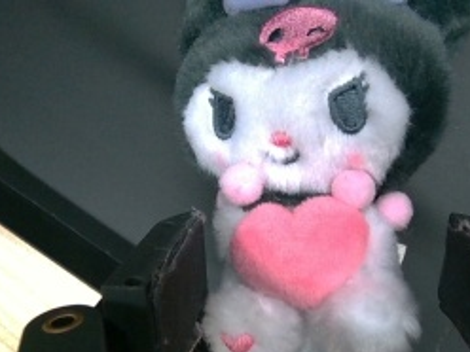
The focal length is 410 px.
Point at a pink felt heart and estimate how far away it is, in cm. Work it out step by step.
Pixel: (300, 246)
Edge pixels: (243, 222), (356, 269)
Apparent size = sqrt((356 - 243)^2 + (269 - 222)^2) = 122 px
Real size: about 2.8 cm
Distance from the camera = focal length * real size / apparent size = 410 * 2.8 / 122 = 9.4 cm
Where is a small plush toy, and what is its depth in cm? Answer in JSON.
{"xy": [313, 80], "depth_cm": 9.4}
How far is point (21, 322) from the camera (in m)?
0.144
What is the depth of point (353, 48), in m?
0.093
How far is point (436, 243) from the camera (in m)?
0.142
